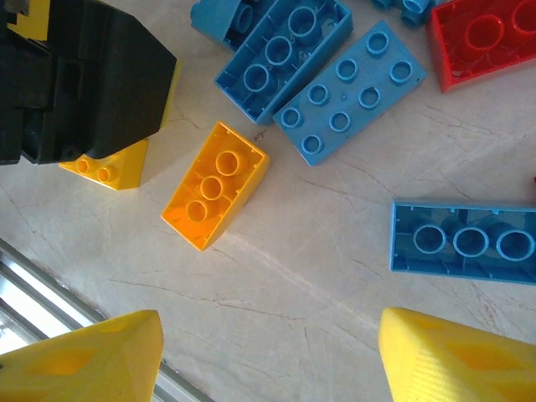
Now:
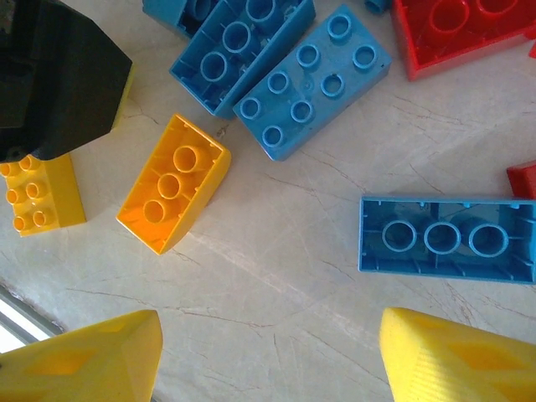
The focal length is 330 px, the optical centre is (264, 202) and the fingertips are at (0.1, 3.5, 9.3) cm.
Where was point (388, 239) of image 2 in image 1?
[418, 241]
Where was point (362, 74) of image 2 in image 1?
[398, 88]
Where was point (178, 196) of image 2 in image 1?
[220, 197]
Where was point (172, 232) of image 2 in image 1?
[213, 230]
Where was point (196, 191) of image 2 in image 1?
[237, 193]
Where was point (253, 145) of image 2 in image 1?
[290, 151]
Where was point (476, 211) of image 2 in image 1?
[503, 217]
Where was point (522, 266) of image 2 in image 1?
out of view
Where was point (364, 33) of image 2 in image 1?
[401, 49]
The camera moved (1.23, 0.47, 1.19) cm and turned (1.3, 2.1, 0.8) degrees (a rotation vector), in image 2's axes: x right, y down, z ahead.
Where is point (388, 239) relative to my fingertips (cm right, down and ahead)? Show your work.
In image 1: (418, 241)
Lens distortion: small, but the point shifts too little to triangulate reliably
Depth ≈ 13.7 cm
Right of the camera = (x - centre x) × depth / focal length = (388 - 264) × 13.7 / 330 = 5.1 cm
Down from the camera = (y - centre y) × depth / focal length = (239 - 202) × 13.7 / 330 = 1.5 cm
From the fingertips = (right, down, depth) - fingertips = (5.1, 1.5, 13.7) - (0.1, 3.5, 9.3) = (5.0, -2.0, 4.4) cm
Between the fingers? no
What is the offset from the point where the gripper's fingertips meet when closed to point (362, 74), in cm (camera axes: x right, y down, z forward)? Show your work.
In image 1: (398, 88)
Lens distortion: small
Corrected for the turn = (398, 88) rotated by (-1.3, -2.1, -0.8) degrees = (382, 96)
Shift in y = 96 - 74 = 22 px
Pixels from centre = 96 - 202 = -106 px
Depth = (focal length × move down - pixels from centre × move ahead) / shift = (330 × 0.47 - (-106) × 1.19) / 22 = (155.1 - (-126.14)) / 22 = 281.24 / 22 = 12.8 cm
Right of the camera = (x - centre x) × depth / focal length = (362 - 264) × 12.8 / 330 = 3.8 cm
Down from the camera = (y - centre y) × depth / focal length = (74 - 202) × 12.8 / 330 = -5.0 cm
From the fingertips = (right, down, depth) - fingertips = (3.8, -5.0, 12.8) - (0.1, 3.5, 9.3) = (3.7, -8.5, 3.5) cm
Between the fingers? no
